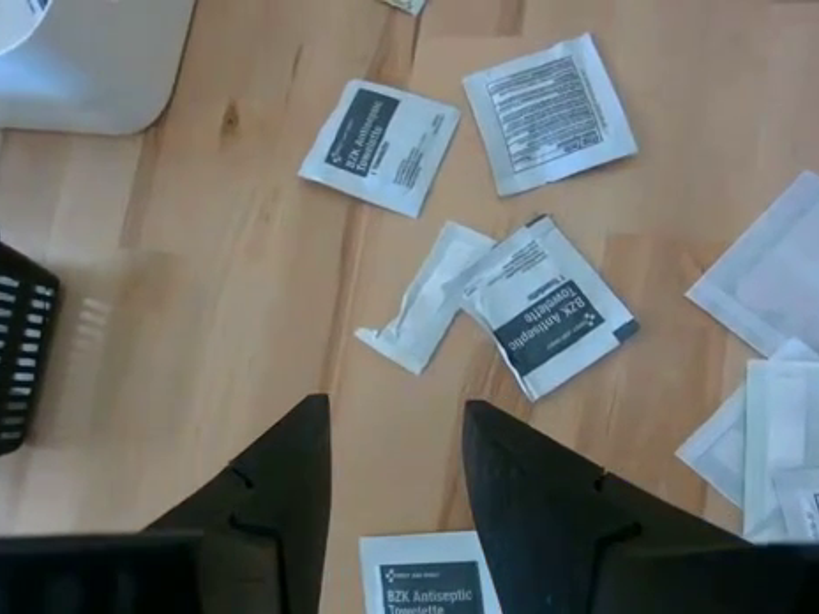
[INFO] lens-to-dark-patched white packet at (x=539, y=297) distance: 21.5 centimeters
[INFO] the dark-patched white packet at (x=539, y=297) left/right of gripper: Right
[INFO] Up or down in image to aim the jaws at the white printed packet at (x=549, y=115): Up
[INFO] L/R of the white printed packet at (x=549, y=115) w.r.t. gripper: Right
